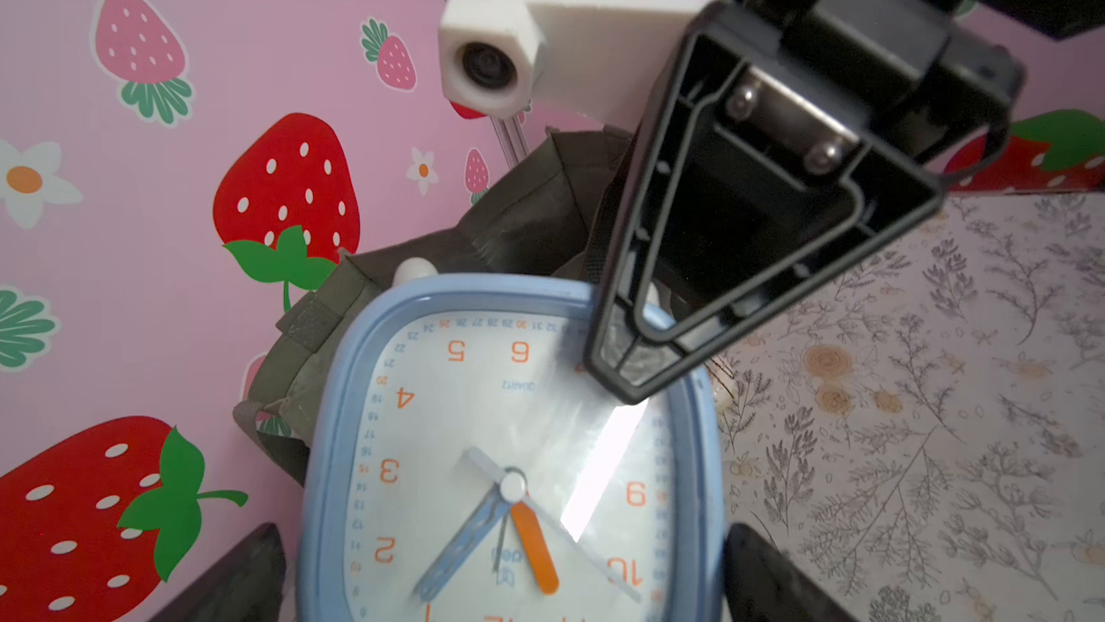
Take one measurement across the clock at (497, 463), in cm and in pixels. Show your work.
Physical span ≈ 9.4 cm
Edges: (308, 463), (721, 463)
Span in the image = 721 - 308 = 413 px
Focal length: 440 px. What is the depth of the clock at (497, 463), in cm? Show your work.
Distance from the camera = focal length · physical span / span in the image = 440 · 9.4 / 413 = 10.0 cm
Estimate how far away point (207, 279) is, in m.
0.431
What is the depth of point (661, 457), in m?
0.106
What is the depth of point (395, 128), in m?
0.606
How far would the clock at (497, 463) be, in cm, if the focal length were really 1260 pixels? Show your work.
Distance from the camera = focal length · physical span / span in the image = 1260 · 9.4 / 413 = 28.7 cm
